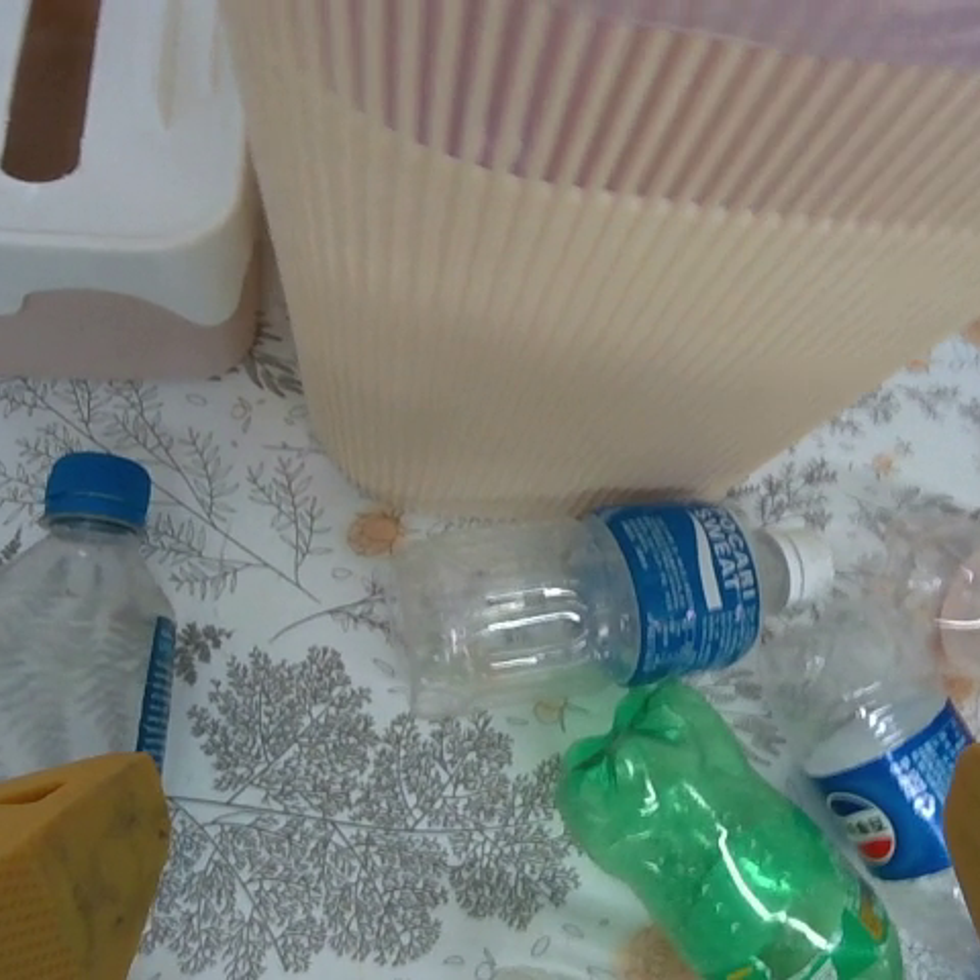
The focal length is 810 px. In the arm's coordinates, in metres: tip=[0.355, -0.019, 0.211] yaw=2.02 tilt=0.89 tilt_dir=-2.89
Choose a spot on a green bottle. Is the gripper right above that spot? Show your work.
Green bottle: pixel (731, 850)
Going straight down, the gripper lands at: (417, 834)
Gap right in the picture ≈ 0.089 m
Gap up in the picture ≈ -0.006 m
Picture right, in the arm's axes = (cos(yaw), sin(yaw)) = (cos(2.02), sin(2.02)) = (-0.434, 0.901)
Picture up, in the arm's axes = (-sin(yaw), cos(yaw)) = (-0.901, -0.434)
Move = gap right · picture right + gap up · picture up = 0.089 · (-0.434, 0.901) + (-0.006) · (-0.901, -0.434) = (-0.033, 0.083) m
Goal = tip + move = (0.355, -0.019) + (-0.033, 0.083) = (0.322, 0.064) m
Length of the move = √((-0.033)² + 0.083²) = 0.089 m
Lined up (within 0.02 m)? 0.089 ≥ 0.02, so no
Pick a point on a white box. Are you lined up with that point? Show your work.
White box: pixel (70, 182)
Going straight down, the gripper lands at: (417, 834)
Gap right in the picture ≈ -0.124 m
Gap up in the picture ≈ 0.184 m
Picture right, in the arm's axes = (cos(yaw), sin(yaw)) = (cos(2.02), sin(2.02)) = (-0.434, 0.901)
Picture up, in the arm's axes = (-sin(yaw), cos(yaw)) = (-0.901, -0.434)
Move = gap right · picture right + gap up · picture up = -0.124 · (-0.434, 0.901) + 0.184 · (-0.901, -0.434) = (-0.112, -0.192) m
Goal = tip + move = (0.355, -0.019) + (-0.112, -0.192) = (0.243, -0.211) m
Length of the move = √((-0.112)² + (-0.192)²) = 0.222 m
Lined up (within 0.02 m)? 0.222 ≥ 0.02, so no
